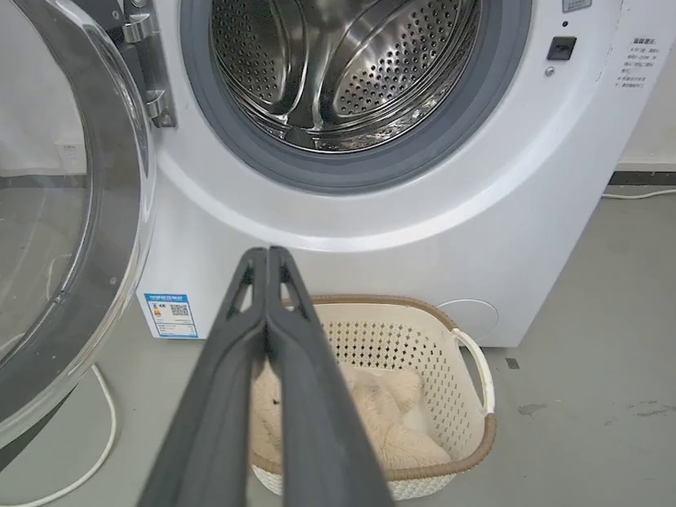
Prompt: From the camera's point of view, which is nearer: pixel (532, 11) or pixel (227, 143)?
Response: Pixel (532, 11).

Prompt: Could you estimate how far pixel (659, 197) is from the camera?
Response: Roughly 110.4 centimetres.

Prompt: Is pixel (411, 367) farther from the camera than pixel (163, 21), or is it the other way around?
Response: Pixel (411, 367) is deeper.

